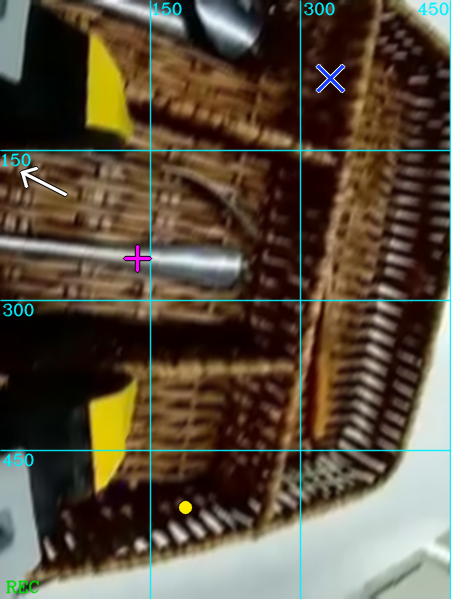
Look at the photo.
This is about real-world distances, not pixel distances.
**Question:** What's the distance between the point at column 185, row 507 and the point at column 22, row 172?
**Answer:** 15.9 centimeters

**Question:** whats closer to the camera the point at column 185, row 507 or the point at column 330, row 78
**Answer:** the point at column 330, row 78

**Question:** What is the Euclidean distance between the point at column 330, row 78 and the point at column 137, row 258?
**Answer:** 10.9 centimeters

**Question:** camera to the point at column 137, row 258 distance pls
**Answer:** 16.8 centimeters

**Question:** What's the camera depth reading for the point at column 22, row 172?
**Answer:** 13.9 centimeters

